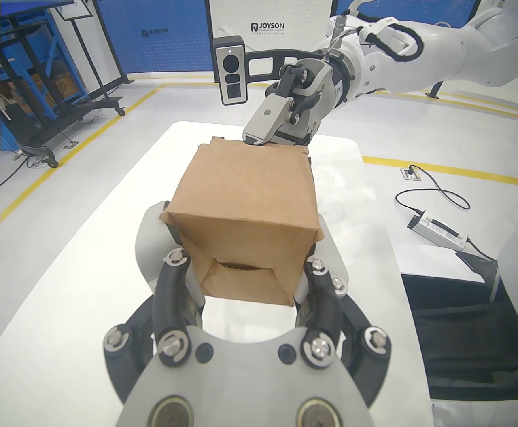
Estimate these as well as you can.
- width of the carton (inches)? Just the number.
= 3.1
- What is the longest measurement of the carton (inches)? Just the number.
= 4.5
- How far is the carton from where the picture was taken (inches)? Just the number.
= 4.2
